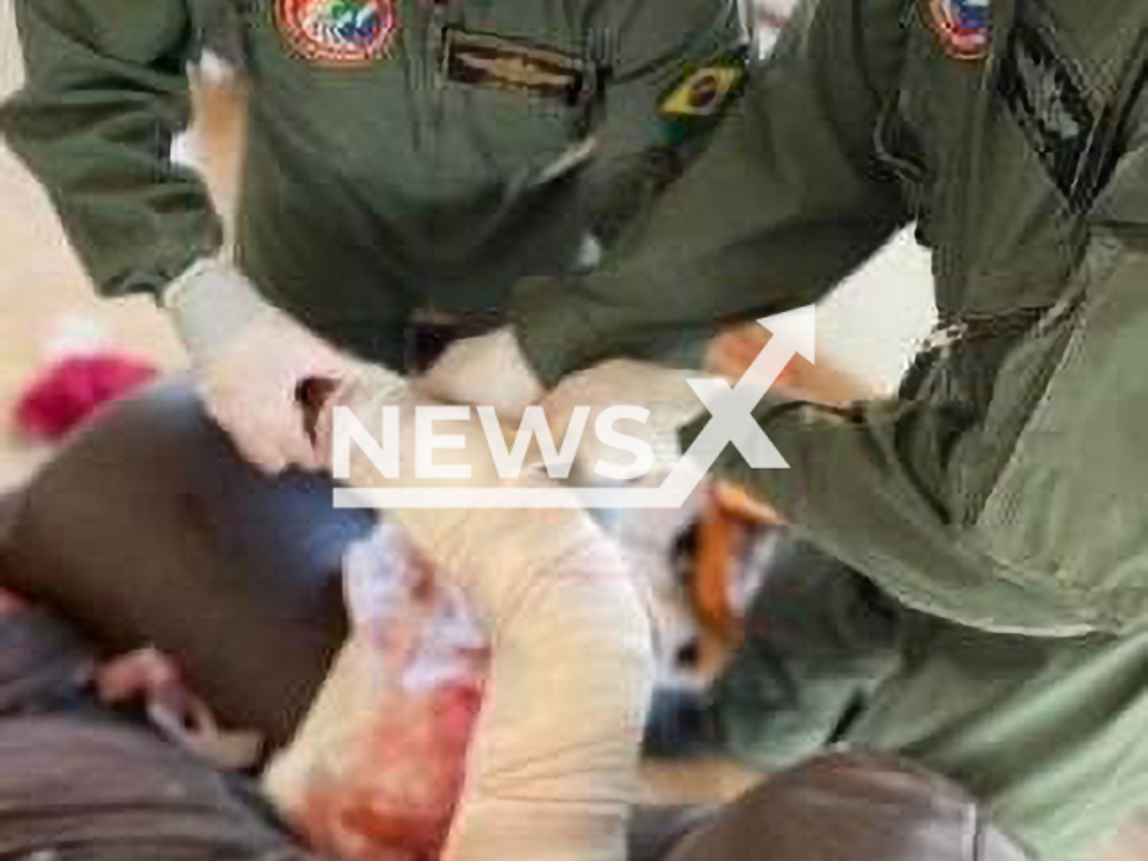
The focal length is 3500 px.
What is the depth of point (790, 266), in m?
2.501
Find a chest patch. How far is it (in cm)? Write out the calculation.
Location: (1050, 106)
Edge pixels: (1019, 22), (1086, 201)
Size in the image = √((1086 - 1019)² + (201 - 22)²) = 191 px
True size ≈ 12.0 cm
Depth = focal length · true size / size in the image = 3500 · 12.0 / 191 = 219.9 cm
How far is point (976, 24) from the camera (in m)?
2.310
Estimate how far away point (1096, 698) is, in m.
2.401
